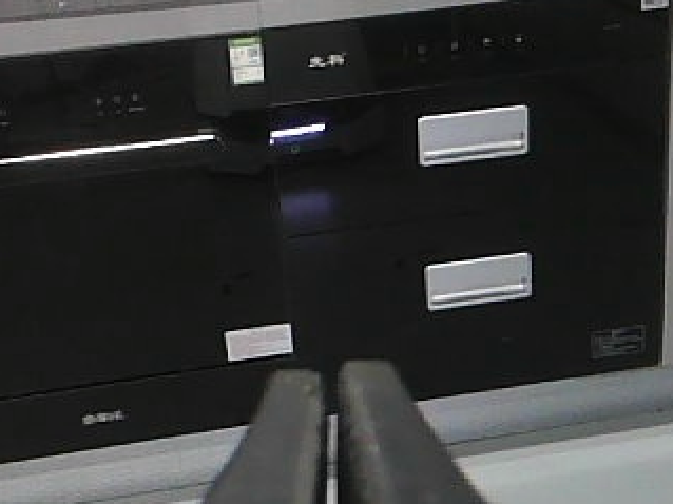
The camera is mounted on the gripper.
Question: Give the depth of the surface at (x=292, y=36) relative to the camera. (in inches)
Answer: Maybe 55 in.

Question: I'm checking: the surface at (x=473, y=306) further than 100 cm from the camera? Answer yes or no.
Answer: yes

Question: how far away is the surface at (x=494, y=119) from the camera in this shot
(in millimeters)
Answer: It's 1506 mm away.

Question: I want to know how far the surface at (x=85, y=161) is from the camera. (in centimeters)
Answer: The camera is 143 cm from the surface at (x=85, y=161).

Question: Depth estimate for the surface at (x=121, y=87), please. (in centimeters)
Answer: That's 140 cm.

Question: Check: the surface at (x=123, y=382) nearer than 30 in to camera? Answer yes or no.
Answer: no

